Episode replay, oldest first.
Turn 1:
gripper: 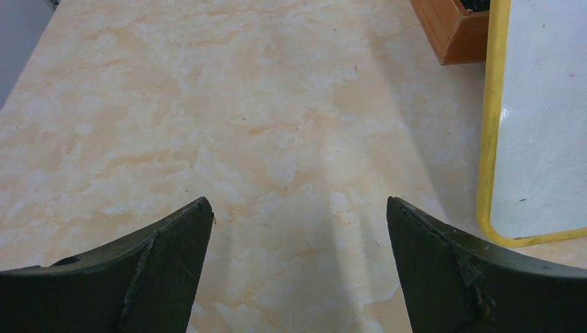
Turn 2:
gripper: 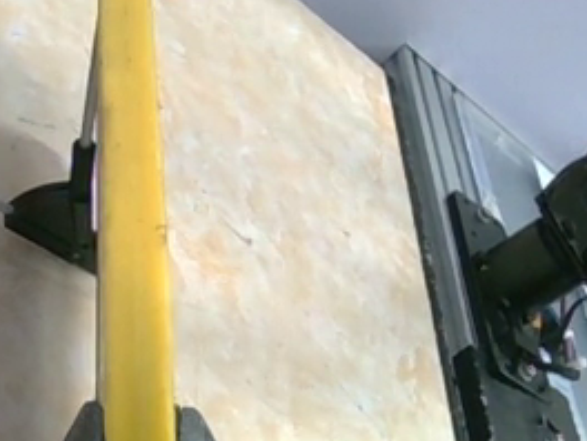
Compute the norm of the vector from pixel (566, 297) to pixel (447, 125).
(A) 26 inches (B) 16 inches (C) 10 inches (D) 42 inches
C
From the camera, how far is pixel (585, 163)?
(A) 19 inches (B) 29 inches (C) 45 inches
B
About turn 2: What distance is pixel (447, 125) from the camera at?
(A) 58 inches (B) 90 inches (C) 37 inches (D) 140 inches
C
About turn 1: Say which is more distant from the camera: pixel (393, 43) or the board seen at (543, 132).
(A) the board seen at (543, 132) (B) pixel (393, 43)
B
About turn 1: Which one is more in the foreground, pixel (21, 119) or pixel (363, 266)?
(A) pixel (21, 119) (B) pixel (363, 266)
B
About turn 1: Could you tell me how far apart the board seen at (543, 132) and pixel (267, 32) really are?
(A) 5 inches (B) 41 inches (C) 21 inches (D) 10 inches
D
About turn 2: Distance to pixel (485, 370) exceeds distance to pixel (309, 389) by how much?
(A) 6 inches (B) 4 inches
A
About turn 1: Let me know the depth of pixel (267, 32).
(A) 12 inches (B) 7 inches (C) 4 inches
A
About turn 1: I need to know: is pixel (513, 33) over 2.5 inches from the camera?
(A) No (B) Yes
B
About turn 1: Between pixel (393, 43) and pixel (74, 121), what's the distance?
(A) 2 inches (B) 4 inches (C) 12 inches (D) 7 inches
C
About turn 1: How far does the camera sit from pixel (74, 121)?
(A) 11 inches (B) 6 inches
A
